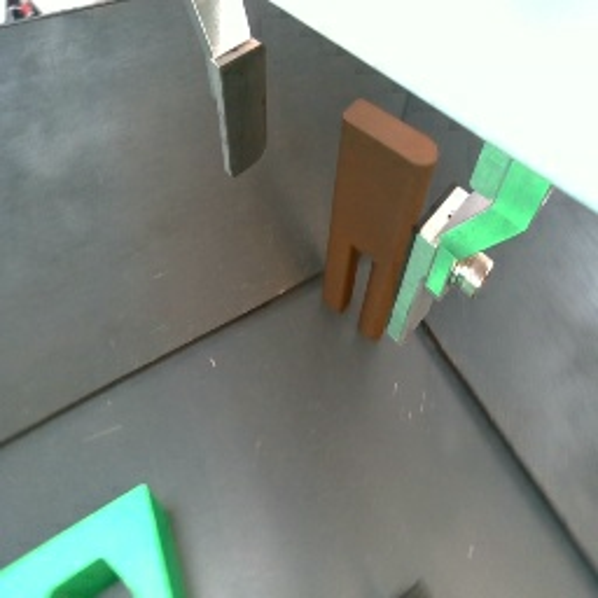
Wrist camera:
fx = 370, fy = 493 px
Pick the nearer of pixel [360, 206] and pixel [335, 87].
Options: pixel [360, 206] | pixel [335, 87]
-> pixel [360, 206]
Pick the nearer of pixel [386, 204] and pixel [164, 339].
Options: pixel [386, 204] | pixel [164, 339]
-> pixel [386, 204]
Pick the nearer of pixel [143, 566] and pixel [363, 279].
Options: pixel [363, 279] | pixel [143, 566]
-> pixel [143, 566]
